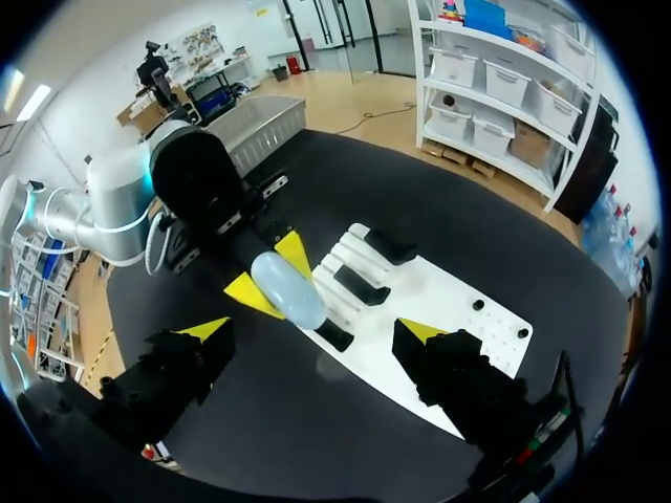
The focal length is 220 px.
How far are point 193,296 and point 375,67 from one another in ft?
12.164

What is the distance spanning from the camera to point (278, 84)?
118.91 inches

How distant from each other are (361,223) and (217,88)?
12.577 ft

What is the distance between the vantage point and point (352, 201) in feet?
1.102

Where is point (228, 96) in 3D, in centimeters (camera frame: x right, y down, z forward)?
(-149.7, -235.4, 272.4)

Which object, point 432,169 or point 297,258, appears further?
point 432,169

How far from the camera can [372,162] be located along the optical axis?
1.227ft

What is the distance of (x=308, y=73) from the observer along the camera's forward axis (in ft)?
10.000

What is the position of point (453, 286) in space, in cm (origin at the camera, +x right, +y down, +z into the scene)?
(15.6, 5.0, 22.8)

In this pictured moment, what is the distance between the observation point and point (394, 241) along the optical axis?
9.85 inches

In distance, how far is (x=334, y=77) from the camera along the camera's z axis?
2676 mm

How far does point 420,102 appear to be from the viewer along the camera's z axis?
45.62 inches

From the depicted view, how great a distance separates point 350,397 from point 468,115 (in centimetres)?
155.6

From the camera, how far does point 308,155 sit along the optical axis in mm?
425

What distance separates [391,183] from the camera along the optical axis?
0.339m

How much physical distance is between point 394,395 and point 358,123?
2.078 metres

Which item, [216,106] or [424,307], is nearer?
[424,307]

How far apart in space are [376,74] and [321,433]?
3659mm

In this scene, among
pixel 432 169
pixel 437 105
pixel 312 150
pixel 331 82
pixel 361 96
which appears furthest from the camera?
pixel 331 82

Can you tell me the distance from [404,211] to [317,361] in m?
0.234

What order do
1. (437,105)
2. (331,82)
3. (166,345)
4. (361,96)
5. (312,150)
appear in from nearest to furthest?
(166,345), (312,150), (437,105), (361,96), (331,82)

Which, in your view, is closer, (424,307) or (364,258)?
(424,307)

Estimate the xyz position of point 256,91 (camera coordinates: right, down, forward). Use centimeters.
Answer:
(-113.8, -264.8, 305.1)
